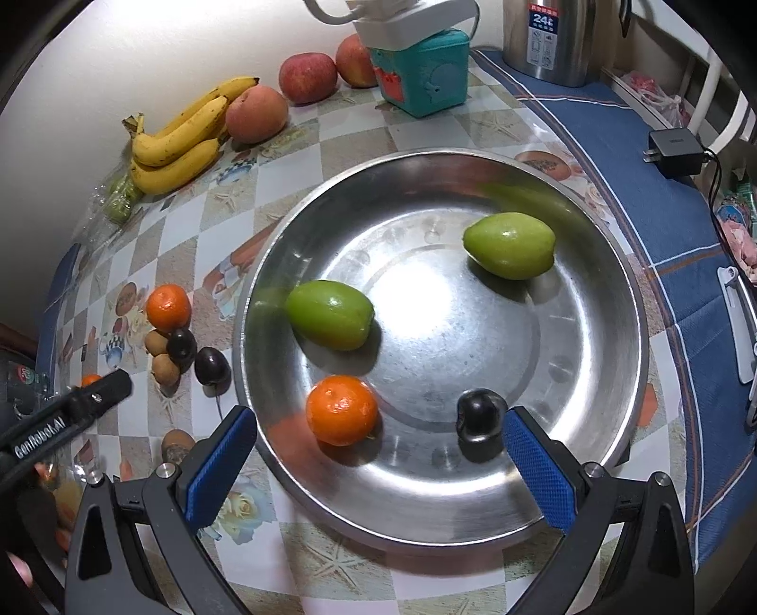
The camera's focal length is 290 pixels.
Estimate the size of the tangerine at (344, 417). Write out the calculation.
Physical span ≈ 3.7 cm
Edge pixels: (325, 378), (357, 442)
Apparent span = √((357 - 325)² + (442 - 378)²) = 72 px
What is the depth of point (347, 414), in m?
0.134
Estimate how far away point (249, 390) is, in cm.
14.5
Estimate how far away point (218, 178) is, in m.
0.259
